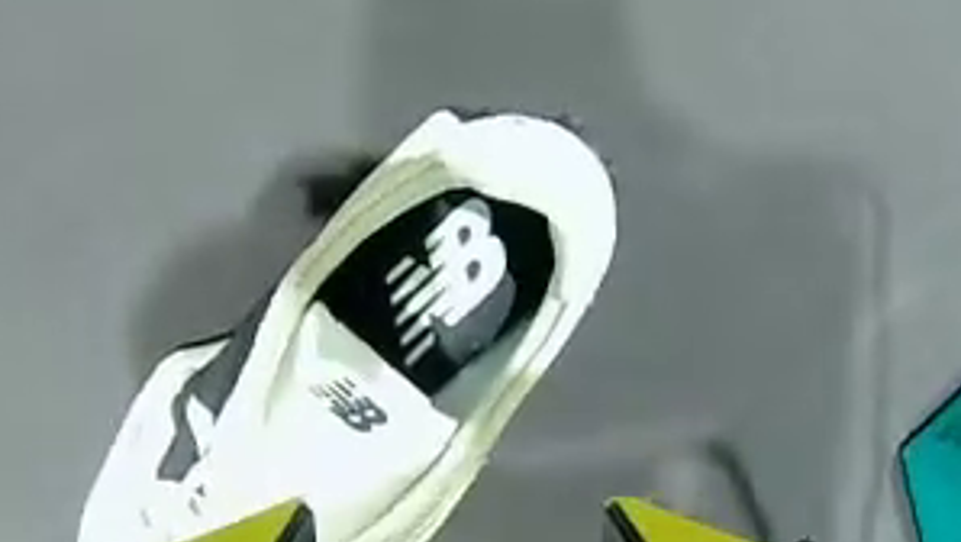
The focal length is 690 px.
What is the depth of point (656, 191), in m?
0.290
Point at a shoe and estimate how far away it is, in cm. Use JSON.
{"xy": [353, 369], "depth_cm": 19.6}
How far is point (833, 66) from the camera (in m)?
0.292
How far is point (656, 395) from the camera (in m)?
0.300
